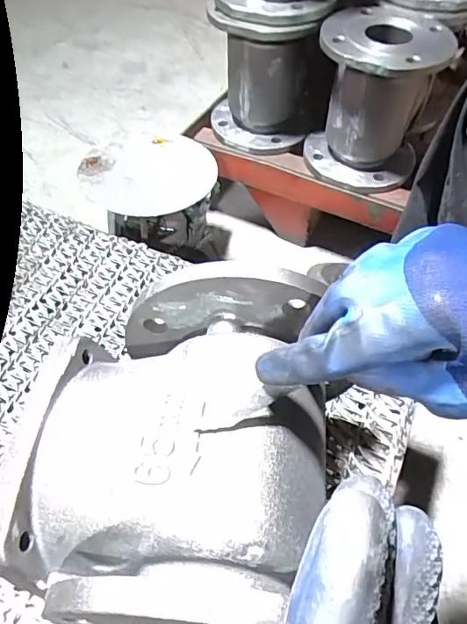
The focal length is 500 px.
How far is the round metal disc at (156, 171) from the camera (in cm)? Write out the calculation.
Edges: (81, 192), (216, 161)
Actual size ~ 17.2 cm
Apparent size = sqrt((216 - 81)**2 + (192 - 161)**2) = 139 px
Depth = focal length * actual size / apparent size = 500 * 17.2 / 139 = 61.9 cm
